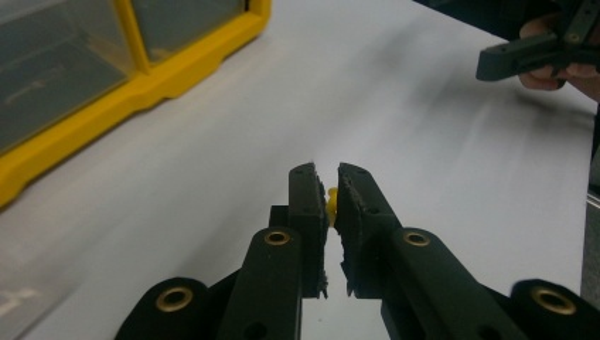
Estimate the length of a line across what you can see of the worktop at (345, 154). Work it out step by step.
Actual size ~ 46.2 cm
Edge pixels: (30, 186), (591, 130)
Size in the image = sqrt((591 - 30)**2 + (186 - 130)**2) = 564 px
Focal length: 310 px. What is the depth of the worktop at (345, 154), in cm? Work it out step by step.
Depth = focal length * actual size / size in the image = 310 * 46.2 / 564 = 25.4 cm
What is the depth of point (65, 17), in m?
0.159
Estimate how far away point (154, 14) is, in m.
0.202
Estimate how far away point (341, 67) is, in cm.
29.8
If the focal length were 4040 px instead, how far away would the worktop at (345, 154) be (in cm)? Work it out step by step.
Depth = focal length * actual size / size in the image = 4040 * 46.2 / 564 = 330.9 cm
